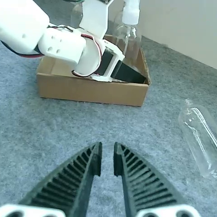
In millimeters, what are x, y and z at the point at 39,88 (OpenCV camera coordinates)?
(-93, -28, 279)

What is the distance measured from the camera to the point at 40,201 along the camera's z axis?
3.15 inches

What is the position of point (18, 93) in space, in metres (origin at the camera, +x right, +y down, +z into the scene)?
(-0.127, -0.021, 0.295)

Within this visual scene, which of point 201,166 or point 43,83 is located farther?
point 43,83

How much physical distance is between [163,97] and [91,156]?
243mm

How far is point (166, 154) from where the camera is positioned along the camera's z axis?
0.804 feet

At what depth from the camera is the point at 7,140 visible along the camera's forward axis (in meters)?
0.23

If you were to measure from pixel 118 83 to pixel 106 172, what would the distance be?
0.387ft

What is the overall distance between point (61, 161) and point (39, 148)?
3.0 centimetres

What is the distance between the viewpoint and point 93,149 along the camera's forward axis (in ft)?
0.40

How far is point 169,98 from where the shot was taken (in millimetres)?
329

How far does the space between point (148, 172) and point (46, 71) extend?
25.6cm

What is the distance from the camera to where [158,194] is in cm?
8.6

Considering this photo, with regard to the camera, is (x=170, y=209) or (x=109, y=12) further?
(x=109, y=12)

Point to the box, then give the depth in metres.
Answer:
(89,92), 0.287 metres

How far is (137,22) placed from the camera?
0.919 ft

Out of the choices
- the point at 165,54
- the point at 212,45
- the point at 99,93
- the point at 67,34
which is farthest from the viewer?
the point at 165,54

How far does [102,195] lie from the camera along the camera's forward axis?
200mm
